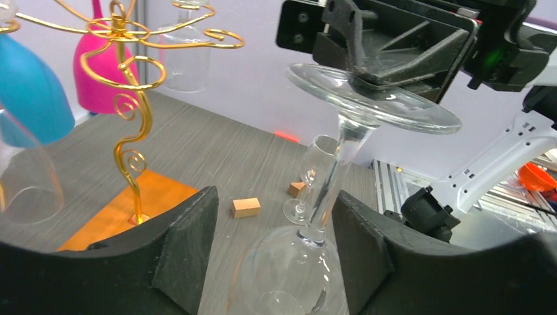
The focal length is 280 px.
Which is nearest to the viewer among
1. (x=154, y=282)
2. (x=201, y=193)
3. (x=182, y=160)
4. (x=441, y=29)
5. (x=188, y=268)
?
(x=154, y=282)

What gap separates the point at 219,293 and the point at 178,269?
1.228 feet

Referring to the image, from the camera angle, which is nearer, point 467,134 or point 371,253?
point 371,253

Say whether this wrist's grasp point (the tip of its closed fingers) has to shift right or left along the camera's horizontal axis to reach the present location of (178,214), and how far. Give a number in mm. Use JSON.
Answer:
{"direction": "left", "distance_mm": 32}

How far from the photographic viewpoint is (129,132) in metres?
0.66

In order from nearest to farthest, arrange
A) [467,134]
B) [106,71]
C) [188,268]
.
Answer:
[188,268] → [106,71] → [467,134]

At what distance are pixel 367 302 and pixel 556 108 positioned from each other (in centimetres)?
49.1

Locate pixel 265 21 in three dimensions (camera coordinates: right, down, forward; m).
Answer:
(-0.030, -0.328, 0.675)

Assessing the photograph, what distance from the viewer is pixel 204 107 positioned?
0.83 metres

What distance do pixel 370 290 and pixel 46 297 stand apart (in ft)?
0.27

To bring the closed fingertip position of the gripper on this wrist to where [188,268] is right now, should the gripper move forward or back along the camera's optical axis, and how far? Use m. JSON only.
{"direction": "back", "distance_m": 0.047}

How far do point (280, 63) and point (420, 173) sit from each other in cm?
51.1

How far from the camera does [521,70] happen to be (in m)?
0.25

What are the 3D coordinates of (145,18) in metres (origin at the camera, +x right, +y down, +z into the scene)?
(-0.346, -0.365, 0.732)

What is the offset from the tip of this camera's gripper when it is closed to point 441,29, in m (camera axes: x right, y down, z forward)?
(0.095, -0.091, 0.009)

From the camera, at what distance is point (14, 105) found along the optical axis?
11.40 inches

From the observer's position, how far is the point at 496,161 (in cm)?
44.0

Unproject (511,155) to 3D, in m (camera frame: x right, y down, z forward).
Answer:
(0.356, -0.005, 0.429)

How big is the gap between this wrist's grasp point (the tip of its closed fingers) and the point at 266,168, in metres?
0.53

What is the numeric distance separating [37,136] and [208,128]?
0.44 m

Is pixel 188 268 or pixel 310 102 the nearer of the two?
pixel 188 268

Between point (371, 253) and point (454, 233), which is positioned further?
point (454, 233)

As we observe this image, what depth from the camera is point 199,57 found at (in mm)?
355

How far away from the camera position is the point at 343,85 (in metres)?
0.12

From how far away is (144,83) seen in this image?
83.2 cm

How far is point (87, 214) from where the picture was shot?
0.47m

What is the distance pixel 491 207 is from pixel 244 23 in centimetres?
83.0
